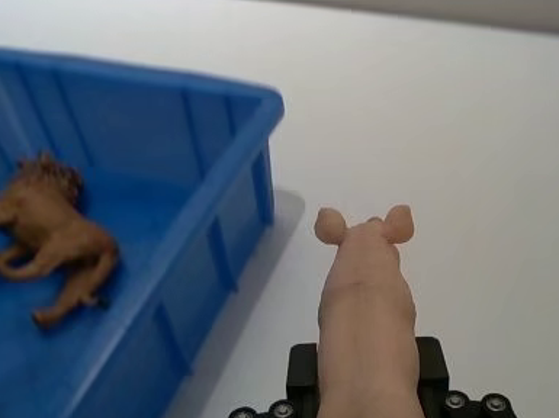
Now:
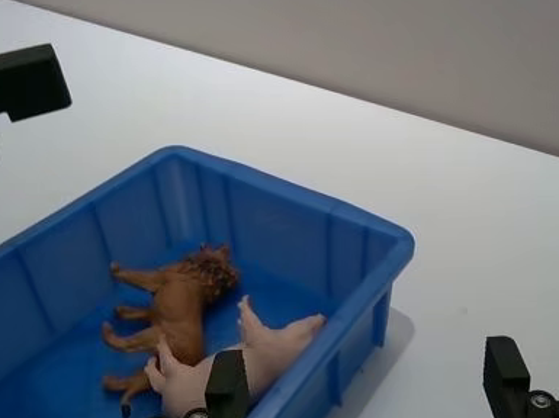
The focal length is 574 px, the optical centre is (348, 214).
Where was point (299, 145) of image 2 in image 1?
[149, 49]
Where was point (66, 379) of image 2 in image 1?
out of view
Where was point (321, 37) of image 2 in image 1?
out of view
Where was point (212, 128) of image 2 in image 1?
[44, 46]
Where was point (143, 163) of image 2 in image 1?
out of view
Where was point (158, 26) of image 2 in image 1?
out of view
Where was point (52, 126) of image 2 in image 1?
out of view
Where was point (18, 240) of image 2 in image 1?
out of view
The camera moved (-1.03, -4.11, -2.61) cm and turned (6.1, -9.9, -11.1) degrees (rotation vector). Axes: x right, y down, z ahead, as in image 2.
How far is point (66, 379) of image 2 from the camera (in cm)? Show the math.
Same point in image 1: out of view, so can't triangulate
Estimated depth ≈ 30.6 cm
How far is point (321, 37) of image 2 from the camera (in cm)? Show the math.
Same point in image 1: out of view, so can't triangulate
Estimated depth ≈ 57.8 cm
